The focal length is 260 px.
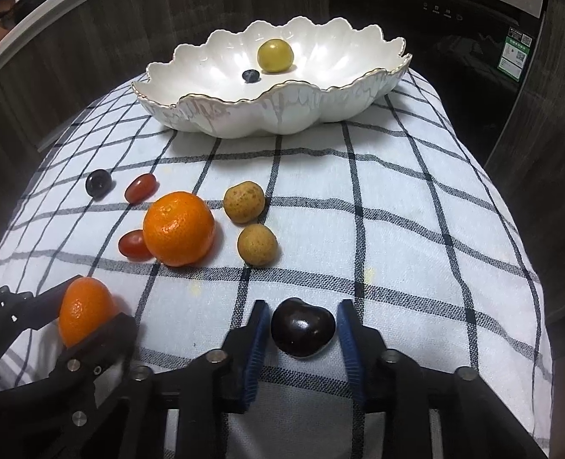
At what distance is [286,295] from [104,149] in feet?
0.969

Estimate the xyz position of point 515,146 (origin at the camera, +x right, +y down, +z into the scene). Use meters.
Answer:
(0.387, -0.147, 0.286)

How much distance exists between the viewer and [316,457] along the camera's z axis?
0.273 ft

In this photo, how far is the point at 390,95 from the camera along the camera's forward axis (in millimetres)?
248

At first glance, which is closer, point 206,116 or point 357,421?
point 357,421

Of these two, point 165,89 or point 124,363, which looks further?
point 165,89

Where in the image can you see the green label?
(517, 49)

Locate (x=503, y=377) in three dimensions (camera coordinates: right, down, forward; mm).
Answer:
(105, 72, 75)

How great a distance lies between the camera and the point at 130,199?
19.0cm

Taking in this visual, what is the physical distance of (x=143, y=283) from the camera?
0.490ft

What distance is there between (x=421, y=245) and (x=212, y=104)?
158 mm

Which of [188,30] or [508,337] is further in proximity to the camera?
[188,30]

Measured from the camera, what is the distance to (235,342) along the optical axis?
0.089m

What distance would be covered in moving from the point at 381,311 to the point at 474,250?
7.4 centimetres

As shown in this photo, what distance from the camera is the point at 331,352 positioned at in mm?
114

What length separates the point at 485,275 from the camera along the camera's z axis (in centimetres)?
11.6

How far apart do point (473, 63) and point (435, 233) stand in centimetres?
40.7

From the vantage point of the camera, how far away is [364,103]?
17.5 centimetres
